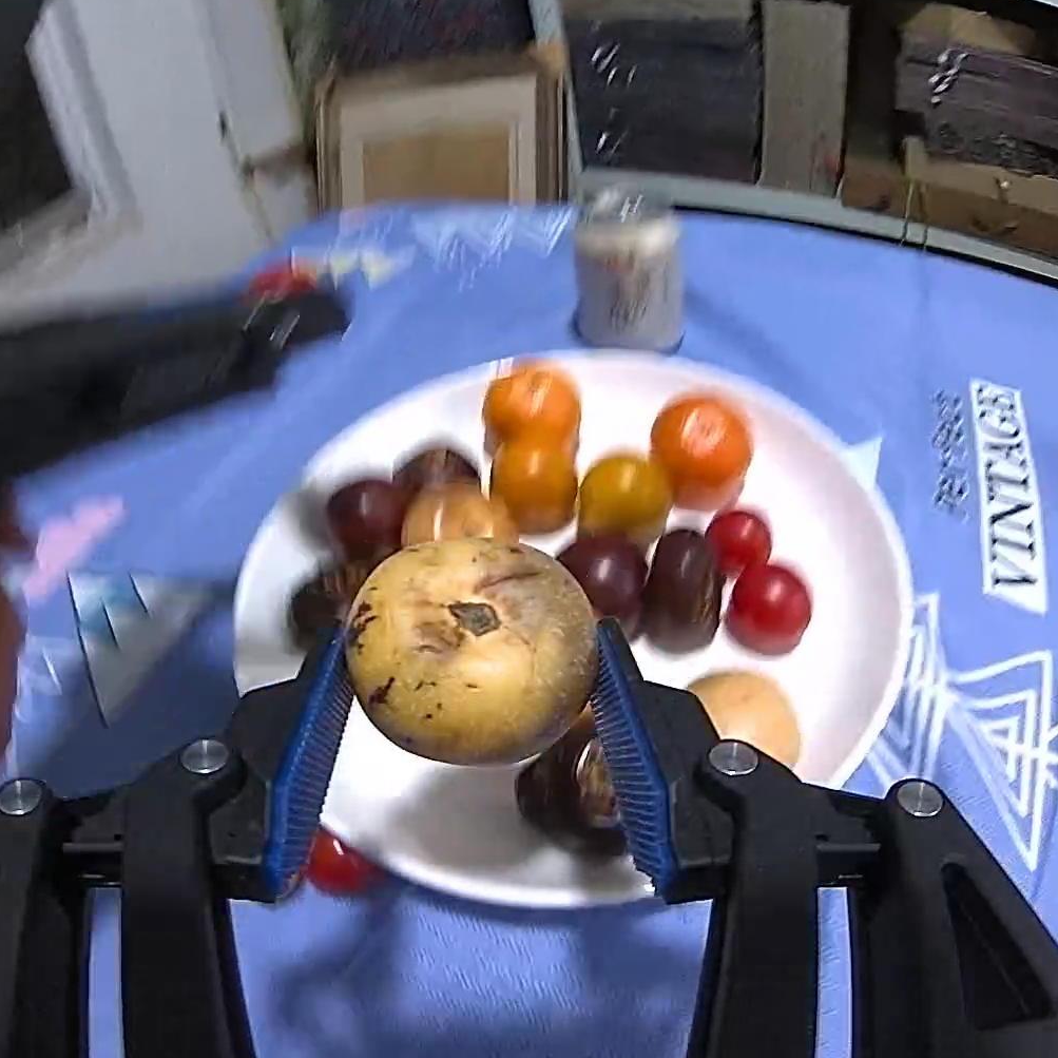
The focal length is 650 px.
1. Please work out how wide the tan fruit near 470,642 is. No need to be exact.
Maybe 5 centimetres.
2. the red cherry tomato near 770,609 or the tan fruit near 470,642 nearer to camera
Closer: the tan fruit
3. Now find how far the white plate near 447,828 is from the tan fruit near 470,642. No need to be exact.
Roughly 12 centimetres in a straight line.
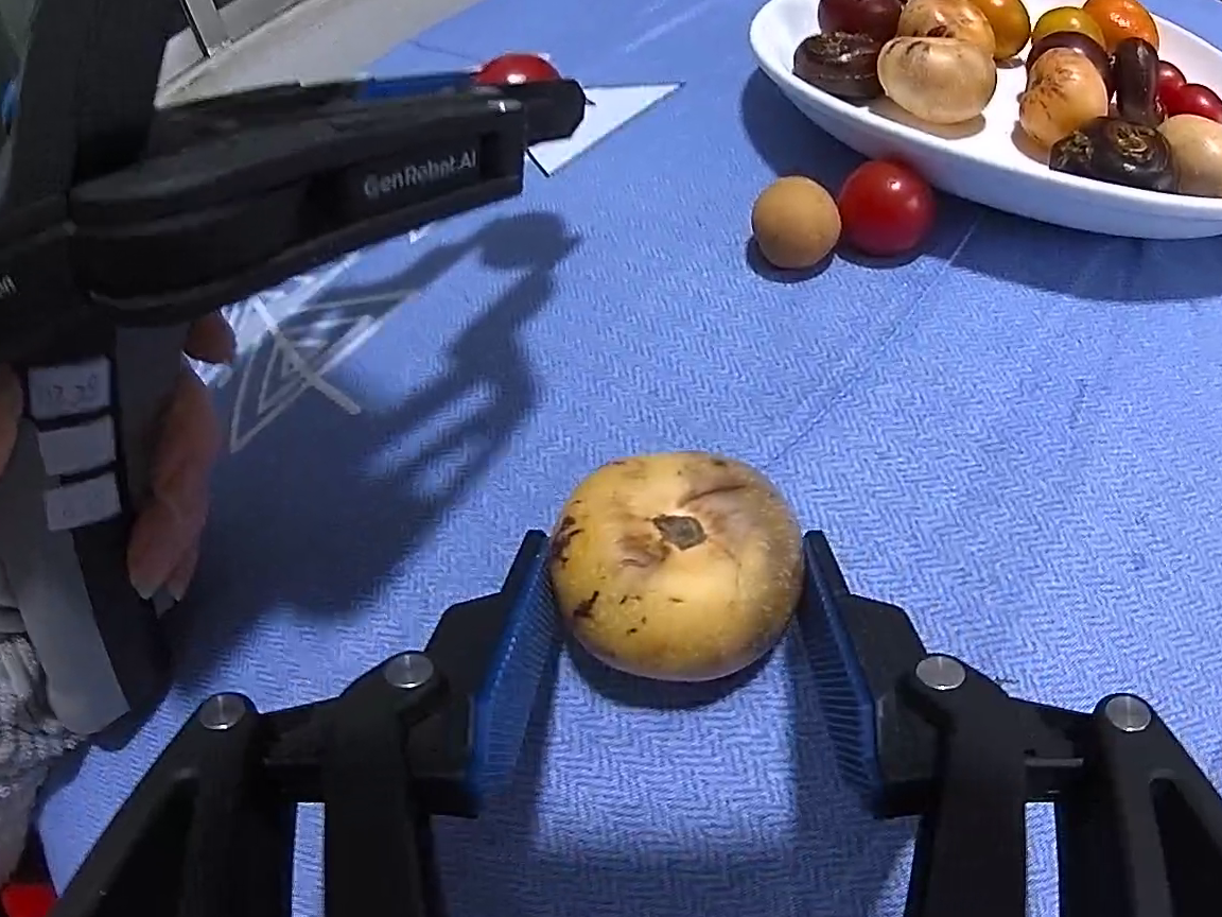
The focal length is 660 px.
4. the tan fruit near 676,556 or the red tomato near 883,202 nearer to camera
Closer: the tan fruit
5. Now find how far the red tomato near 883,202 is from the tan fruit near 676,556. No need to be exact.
Roughly 13 centimetres in a straight line.
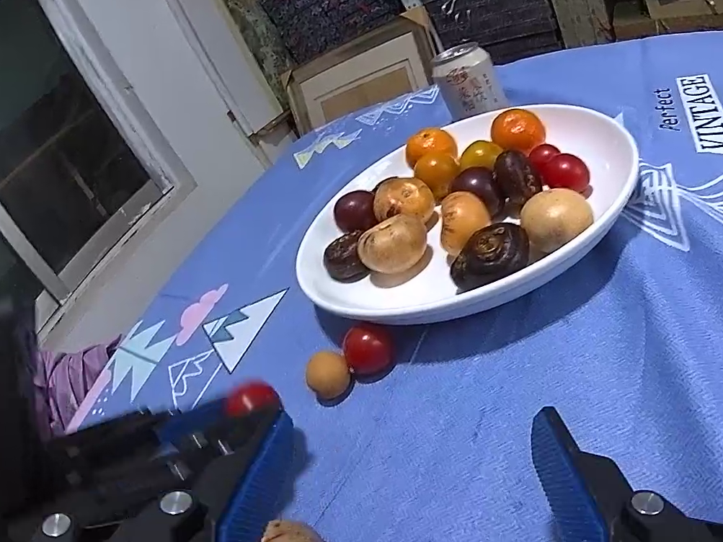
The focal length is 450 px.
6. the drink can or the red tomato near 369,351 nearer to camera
Closer: the red tomato
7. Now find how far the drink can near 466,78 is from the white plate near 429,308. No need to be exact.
Roughly 31 centimetres in a straight line.
